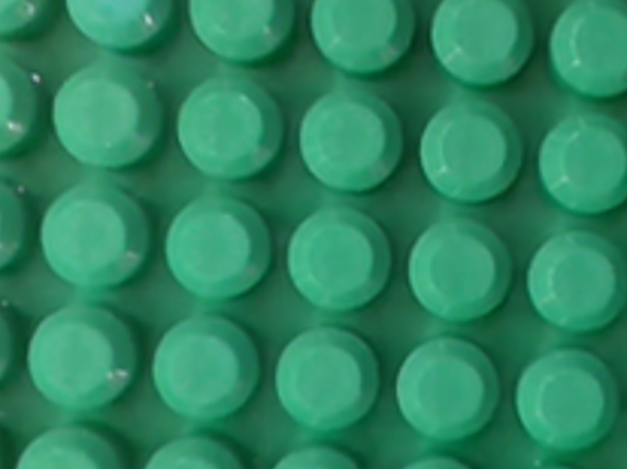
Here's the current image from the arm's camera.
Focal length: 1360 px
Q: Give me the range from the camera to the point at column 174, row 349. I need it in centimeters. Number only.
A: 36.0
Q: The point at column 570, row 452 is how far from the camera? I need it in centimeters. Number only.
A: 35.7
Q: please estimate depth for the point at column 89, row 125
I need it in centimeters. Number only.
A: 36.5
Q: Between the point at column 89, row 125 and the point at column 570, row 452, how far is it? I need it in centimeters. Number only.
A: 15.3
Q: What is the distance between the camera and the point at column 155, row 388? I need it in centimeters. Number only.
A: 36.7
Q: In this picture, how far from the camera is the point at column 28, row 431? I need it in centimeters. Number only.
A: 37.1
